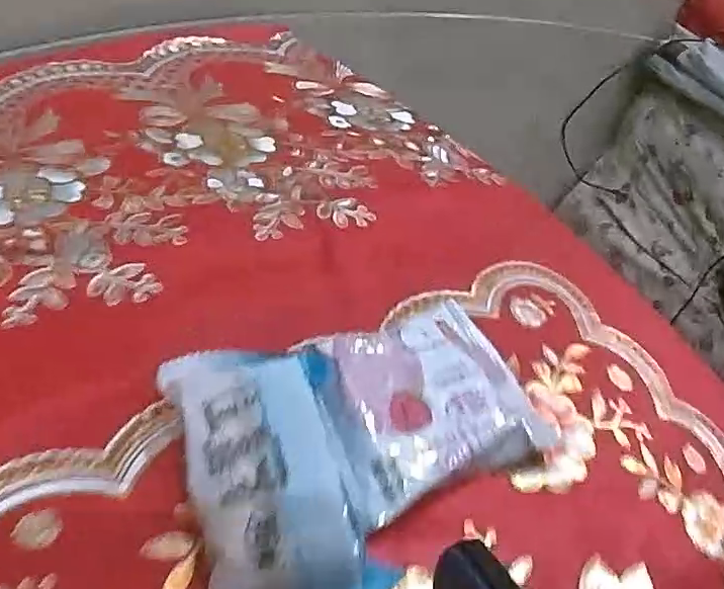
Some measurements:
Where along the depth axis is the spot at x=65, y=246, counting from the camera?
about 21.6 cm
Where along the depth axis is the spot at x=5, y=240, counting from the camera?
about 21.4 cm
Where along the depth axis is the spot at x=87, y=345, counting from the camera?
about 18.5 cm
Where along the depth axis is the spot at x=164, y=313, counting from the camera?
about 20.3 cm
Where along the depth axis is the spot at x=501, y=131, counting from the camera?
about 81.6 cm
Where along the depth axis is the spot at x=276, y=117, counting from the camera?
about 33.2 cm
